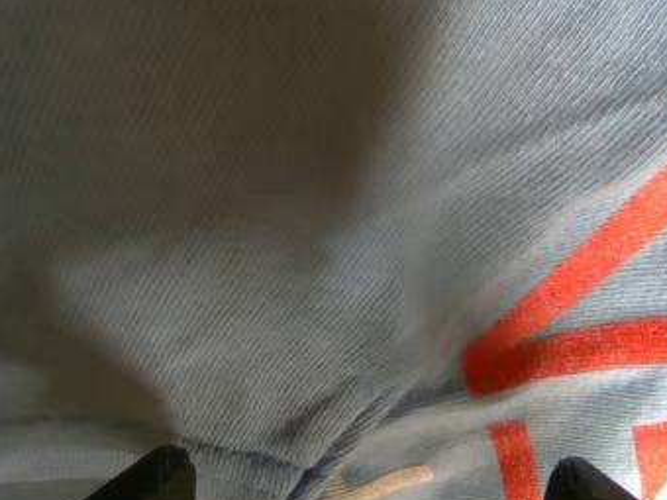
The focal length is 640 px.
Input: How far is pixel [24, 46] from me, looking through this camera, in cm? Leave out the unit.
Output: 7.3
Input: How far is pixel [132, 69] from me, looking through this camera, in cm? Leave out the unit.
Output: 7.5
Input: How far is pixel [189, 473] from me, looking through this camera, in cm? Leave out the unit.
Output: 9.5
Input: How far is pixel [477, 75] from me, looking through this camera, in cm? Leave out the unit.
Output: 7.9
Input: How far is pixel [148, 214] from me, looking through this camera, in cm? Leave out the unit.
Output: 8.5
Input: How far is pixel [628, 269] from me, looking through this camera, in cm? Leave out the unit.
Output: 9.4
